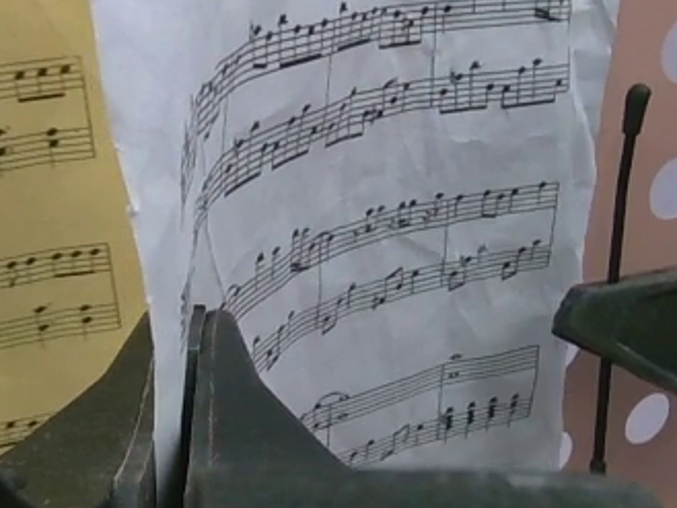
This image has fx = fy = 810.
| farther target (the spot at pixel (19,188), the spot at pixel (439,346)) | The spot at pixel (439,346) |
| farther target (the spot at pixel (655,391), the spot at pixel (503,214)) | The spot at pixel (655,391) |
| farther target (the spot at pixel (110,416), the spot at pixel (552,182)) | The spot at pixel (552,182) |
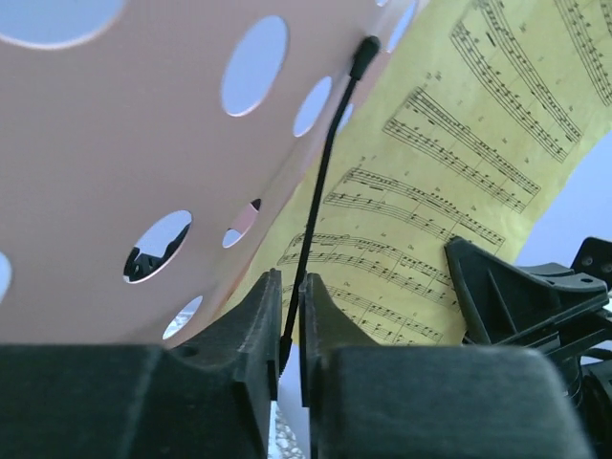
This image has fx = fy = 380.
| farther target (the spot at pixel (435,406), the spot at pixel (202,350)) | The spot at pixel (202,350) |
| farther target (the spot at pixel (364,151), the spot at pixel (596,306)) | The spot at pixel (596,306) |
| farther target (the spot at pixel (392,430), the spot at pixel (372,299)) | The spot at pixel (372,299) |
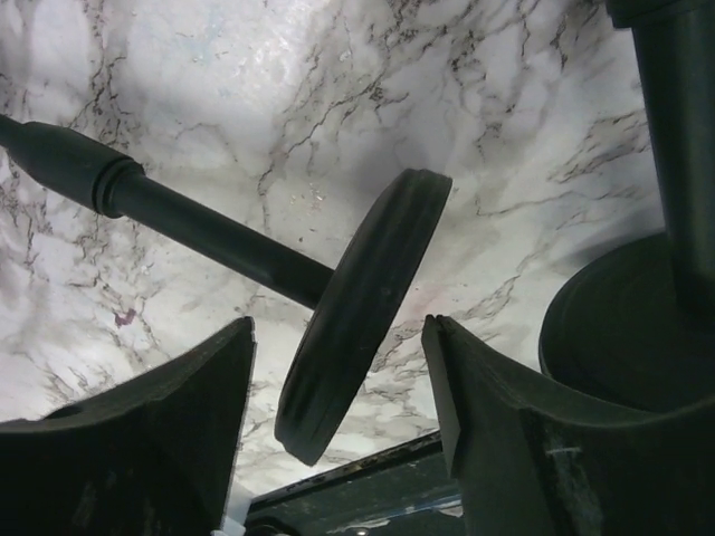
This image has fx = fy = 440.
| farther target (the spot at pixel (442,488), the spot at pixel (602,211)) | The spot at pixel (442,488) |
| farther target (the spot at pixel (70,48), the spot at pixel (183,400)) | The spot at pixel (70,48) |
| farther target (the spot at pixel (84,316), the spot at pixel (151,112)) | The spot at pixel (84,316) |
